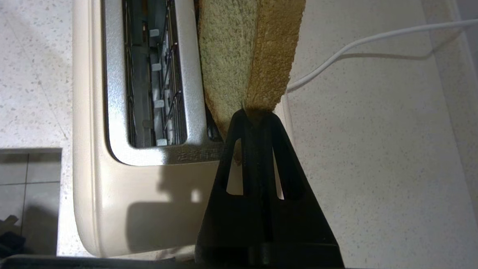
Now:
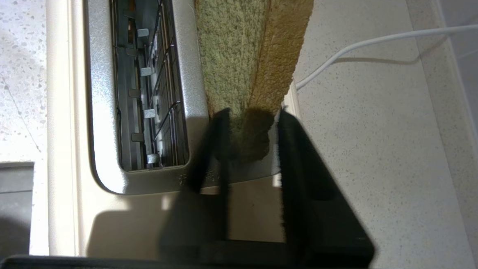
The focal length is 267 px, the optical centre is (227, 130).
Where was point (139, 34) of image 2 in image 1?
[151, 34]
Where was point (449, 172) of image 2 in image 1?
[461, 168]
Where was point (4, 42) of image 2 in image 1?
[38, 43]
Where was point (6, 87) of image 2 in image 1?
[39, 82]
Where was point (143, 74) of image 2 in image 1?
[154, 69]
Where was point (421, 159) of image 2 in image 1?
[431, 154]
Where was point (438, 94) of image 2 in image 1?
[452, 89]
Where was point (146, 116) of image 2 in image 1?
[156, 106]
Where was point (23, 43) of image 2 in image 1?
[54, 44]
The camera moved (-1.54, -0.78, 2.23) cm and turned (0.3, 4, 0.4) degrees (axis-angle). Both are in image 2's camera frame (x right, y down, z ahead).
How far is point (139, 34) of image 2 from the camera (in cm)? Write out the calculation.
Match in image 1: (151, 34)
Lens distortion: small
Without the rotation = (151, 34) rotated by (-0.3, -4, -0.4) degrees = (130, 34)
Shift in x = 130 - 139 = -9 px, too small to triangulate
Estimated depth ~ 20.1 cm
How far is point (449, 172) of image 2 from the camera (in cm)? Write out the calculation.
Match in image 1: (461, 168)
Lens distortion: small
Without the rotation = (461, 168) rotated by (-0.3, -4, -0.4) degrees = (430, 166)
Shift in x = 430 - 449 = -19 px
Pixels from centre = 430 - 227 = 203 px
Depth = (focal length * move right - pixels from centre * move ahead) / shift = (267 * (-1.54) - 203 * 2.23) / (-19) = (-411.18 - 452.69) / (-19) = -863.87 / (-19) = 45.5 cm
